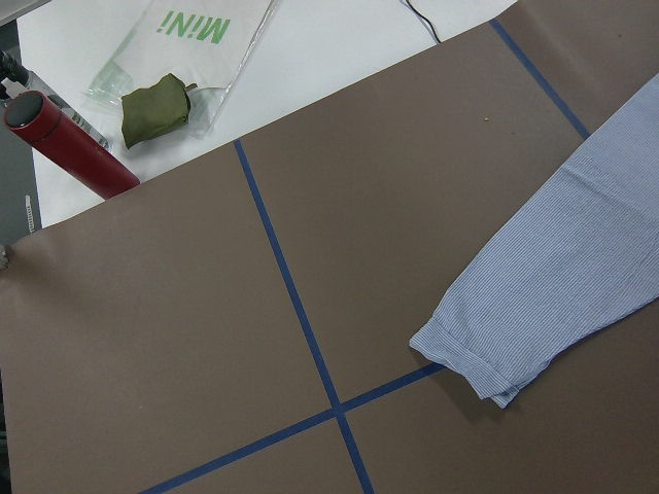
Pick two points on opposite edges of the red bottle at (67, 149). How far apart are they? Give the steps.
True size ≈ 6.2 cm
Edge pixels: (55, 163), (85, 130)
Apparent size = √((85 - 55)² + (163 - 130)²) = 45 px
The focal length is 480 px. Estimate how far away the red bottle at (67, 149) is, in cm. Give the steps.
Distance from the camera = focal length · true size / apparent size = 480 · 6.2 / 45 = 66.1 cm
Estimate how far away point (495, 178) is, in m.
0.582
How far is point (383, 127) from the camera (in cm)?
64.3
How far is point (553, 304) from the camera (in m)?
0.512
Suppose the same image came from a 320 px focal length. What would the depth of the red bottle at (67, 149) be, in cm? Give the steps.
Distance from the camera = focal length · true size / apparent size = 320 · 6.2 / 45 = 44.1 cm
